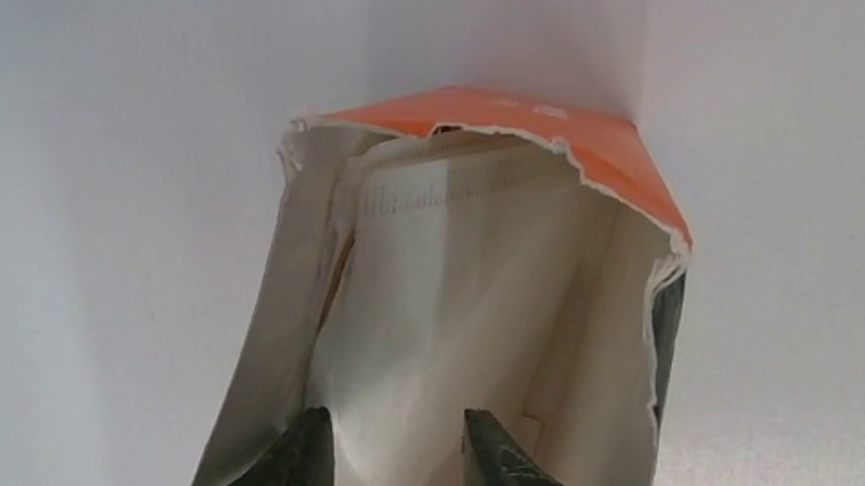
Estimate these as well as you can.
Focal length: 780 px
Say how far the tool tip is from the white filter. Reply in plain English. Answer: Something like 5.2 cm.
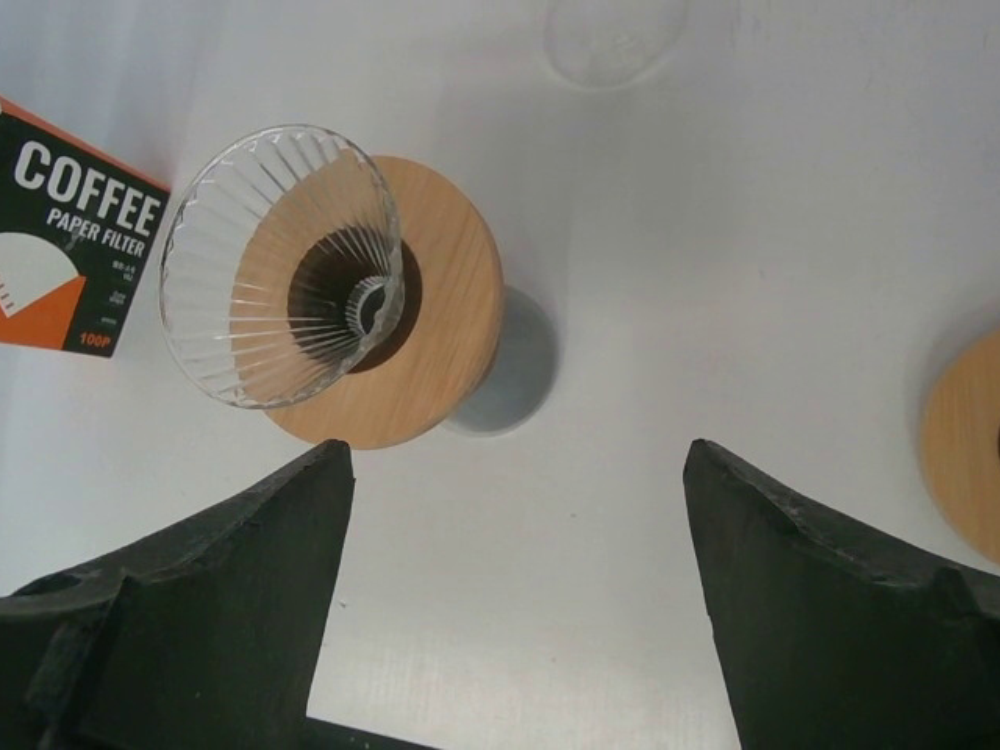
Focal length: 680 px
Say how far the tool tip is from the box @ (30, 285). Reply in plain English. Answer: Something like 42.1 cm.
